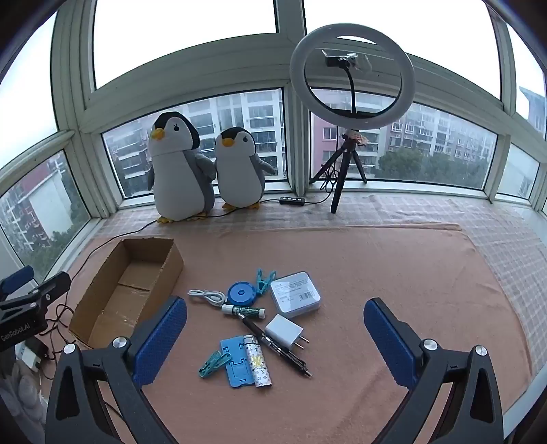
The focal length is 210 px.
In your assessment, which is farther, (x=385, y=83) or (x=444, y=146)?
(x=444, y=146)

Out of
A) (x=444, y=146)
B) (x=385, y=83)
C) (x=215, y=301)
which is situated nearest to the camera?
(x=215, y=301)

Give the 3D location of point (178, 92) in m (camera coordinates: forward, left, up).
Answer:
(0.405, 0.245, 0.369)

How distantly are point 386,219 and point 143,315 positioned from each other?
572mm

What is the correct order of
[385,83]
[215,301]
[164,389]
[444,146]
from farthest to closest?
1. [444,146]
2. [385,83]
3. [215,301]
4. [164,389]

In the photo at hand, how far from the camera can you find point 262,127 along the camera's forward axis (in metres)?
0.533

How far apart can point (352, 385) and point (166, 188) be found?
574 mm

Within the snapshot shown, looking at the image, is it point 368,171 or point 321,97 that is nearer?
point 321,97

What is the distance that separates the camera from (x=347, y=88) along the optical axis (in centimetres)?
42.2

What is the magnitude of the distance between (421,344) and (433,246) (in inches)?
18.53

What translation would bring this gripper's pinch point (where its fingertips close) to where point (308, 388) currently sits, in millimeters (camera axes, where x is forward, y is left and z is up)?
(97, -44, -166)

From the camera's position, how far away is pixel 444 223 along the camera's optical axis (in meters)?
0.465

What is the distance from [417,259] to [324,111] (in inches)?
15.00

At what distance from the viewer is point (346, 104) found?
1.536 feet

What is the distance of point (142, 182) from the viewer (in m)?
0.638

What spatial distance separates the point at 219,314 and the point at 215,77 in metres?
0.516

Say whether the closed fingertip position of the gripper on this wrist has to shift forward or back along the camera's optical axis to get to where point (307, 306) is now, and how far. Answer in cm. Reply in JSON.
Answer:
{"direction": "forward", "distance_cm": 17.9}

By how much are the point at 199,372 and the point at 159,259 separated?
270 millimetres

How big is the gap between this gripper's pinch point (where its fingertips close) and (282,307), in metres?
0.190

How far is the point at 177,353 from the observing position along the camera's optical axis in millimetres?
270

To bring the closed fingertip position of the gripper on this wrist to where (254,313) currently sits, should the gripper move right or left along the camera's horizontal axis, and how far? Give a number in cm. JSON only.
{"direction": "left", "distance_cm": 3.3}

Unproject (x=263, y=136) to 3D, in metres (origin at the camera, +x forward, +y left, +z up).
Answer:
(0.550, 0.031, 0.284)

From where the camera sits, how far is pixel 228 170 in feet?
1.623

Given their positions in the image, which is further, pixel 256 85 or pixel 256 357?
pixel 256 85

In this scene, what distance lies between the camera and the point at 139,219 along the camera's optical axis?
58.4cm

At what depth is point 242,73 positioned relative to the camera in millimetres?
383

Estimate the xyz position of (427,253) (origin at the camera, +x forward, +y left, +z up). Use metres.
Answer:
(0.388, -0.348, -0.037)
